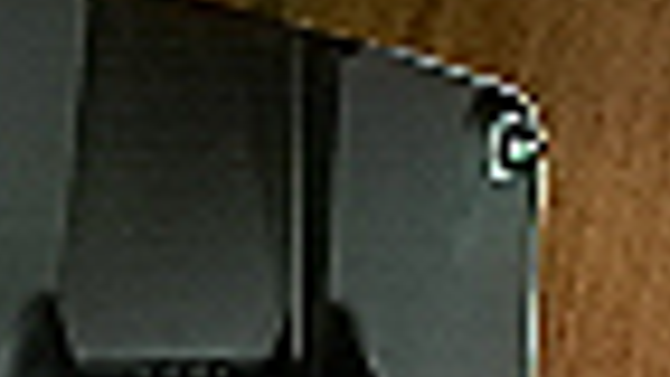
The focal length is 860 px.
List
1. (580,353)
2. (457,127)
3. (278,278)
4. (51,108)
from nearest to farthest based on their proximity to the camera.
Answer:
(51,108)
(278,278)
(457,127)
(580,353)

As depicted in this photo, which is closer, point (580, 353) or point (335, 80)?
point (335, 80)

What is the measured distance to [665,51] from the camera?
4.365 ft

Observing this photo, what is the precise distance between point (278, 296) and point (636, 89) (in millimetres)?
886

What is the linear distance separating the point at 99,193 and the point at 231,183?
0.322ft

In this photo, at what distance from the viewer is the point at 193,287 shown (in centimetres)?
54.7

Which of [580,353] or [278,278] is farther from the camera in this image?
[580,353]

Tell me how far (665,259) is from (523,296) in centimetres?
76.7

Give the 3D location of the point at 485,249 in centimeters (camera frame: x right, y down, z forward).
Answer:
(11.9, 4.8, 69.2)

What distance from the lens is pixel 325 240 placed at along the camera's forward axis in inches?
23.38

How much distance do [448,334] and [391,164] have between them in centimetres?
14.4

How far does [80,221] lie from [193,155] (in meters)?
0.091

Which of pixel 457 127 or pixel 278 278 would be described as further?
pixel 457 127

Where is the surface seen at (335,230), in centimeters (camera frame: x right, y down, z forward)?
(-0.1, 2.9, 59.4)

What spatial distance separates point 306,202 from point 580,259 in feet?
2.510

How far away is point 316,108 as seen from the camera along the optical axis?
23.75 inches

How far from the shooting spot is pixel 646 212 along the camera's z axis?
135.1cm

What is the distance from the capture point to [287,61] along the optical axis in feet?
2.007

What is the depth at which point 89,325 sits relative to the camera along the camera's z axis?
1.657 ft

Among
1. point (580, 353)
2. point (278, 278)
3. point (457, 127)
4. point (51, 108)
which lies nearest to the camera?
point (51, 108)

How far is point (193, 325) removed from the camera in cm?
54.8

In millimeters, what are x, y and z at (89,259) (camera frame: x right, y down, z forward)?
(-145, 41, 502)

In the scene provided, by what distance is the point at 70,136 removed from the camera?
1.537ft
